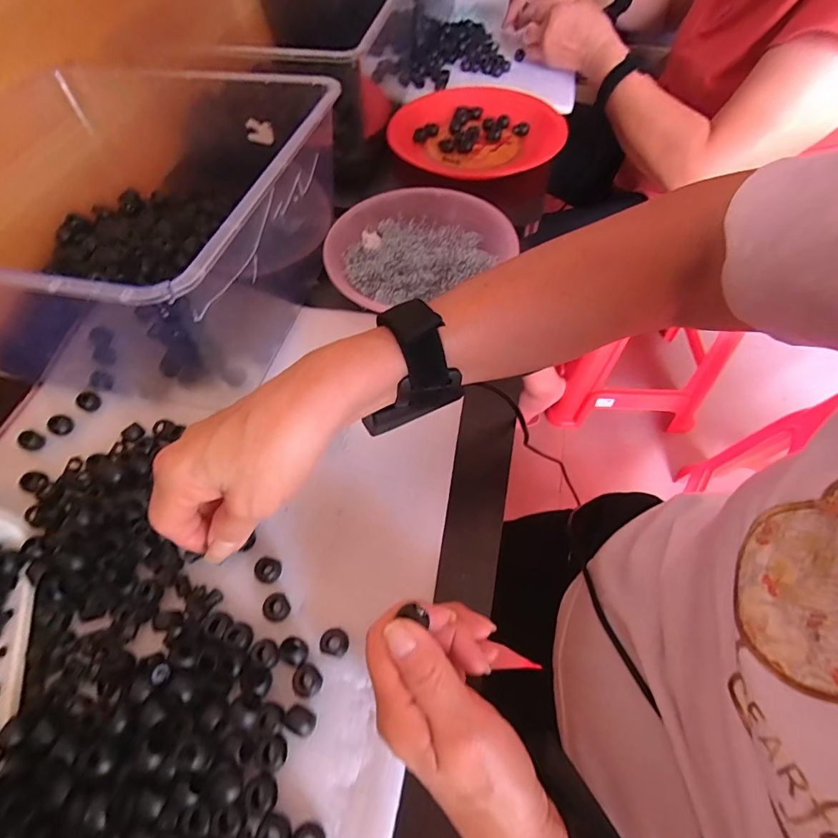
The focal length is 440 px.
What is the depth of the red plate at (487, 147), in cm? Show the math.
Endpoints: (385, 133), (568, 133)
Physical size ≈ 24.8 cm
Size in pixels = 568 − 385 = 183 px
Depth = focal length × physical size / size in pixels = 440 × 24.8 / 183 = 59.6 cm
